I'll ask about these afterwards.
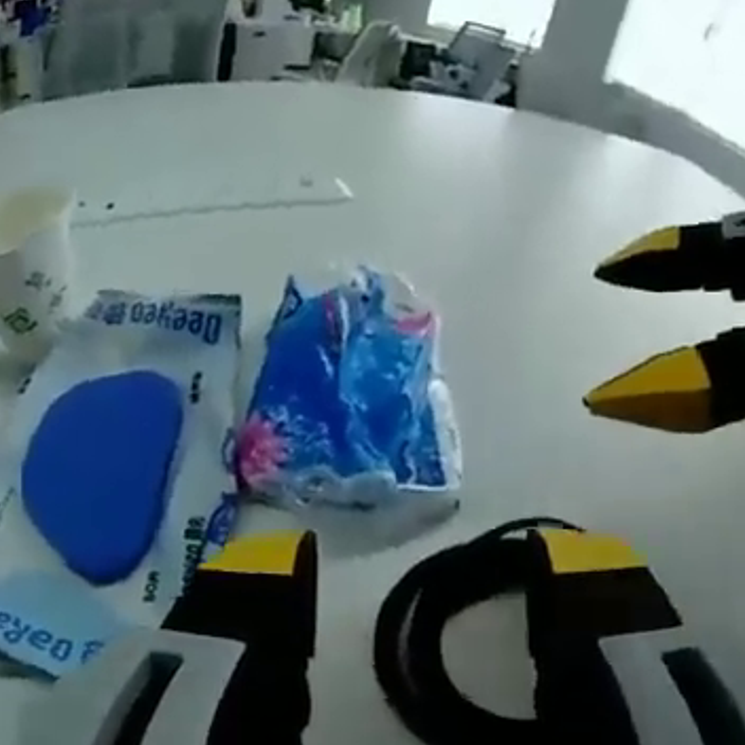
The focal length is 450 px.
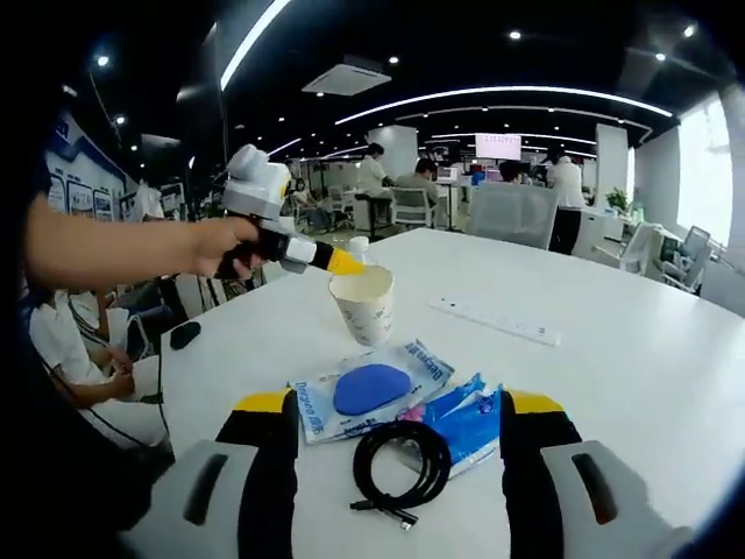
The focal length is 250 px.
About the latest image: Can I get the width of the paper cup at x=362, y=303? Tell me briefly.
Maybe 5.7 cm.
